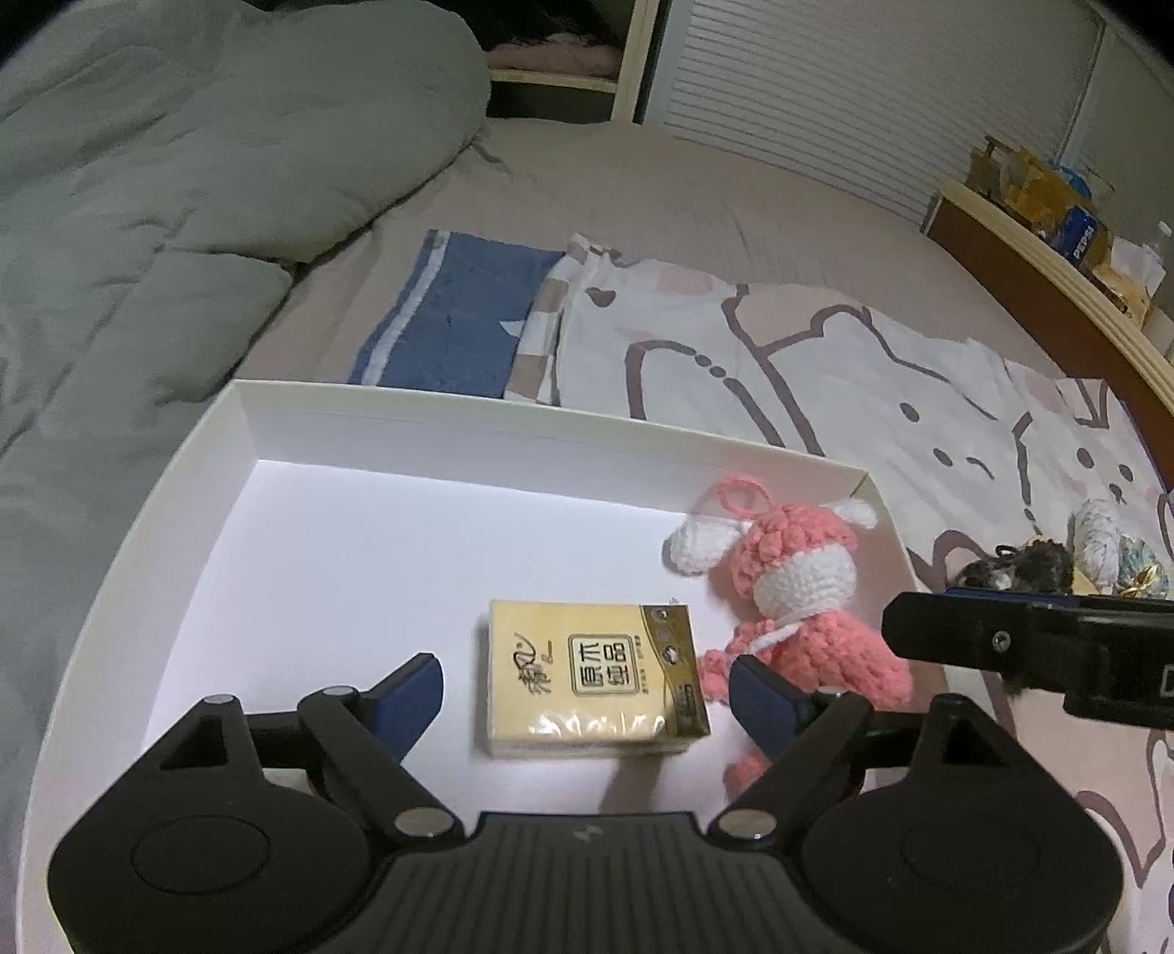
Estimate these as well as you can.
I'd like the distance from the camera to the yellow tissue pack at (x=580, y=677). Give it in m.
approximately 0.174 metres
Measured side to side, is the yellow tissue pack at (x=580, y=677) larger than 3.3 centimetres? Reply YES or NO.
YES
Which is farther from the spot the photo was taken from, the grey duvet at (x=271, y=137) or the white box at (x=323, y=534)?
the grey duvet
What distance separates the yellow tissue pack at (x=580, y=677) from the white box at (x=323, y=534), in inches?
approximately 5.1 inches
